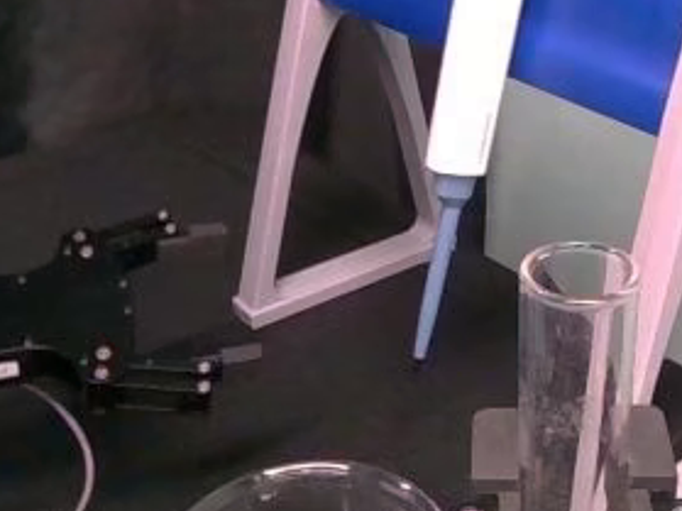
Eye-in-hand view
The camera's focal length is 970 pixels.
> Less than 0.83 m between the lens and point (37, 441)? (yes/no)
Yes
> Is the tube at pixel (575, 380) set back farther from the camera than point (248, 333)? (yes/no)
No
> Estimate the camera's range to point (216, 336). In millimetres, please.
Approximately 627 mm
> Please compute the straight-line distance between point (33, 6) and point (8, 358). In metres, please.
Approximately 0.463 m
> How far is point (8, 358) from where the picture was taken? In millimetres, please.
Approximately 437 mm
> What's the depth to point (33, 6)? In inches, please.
Approximately 32.0 in
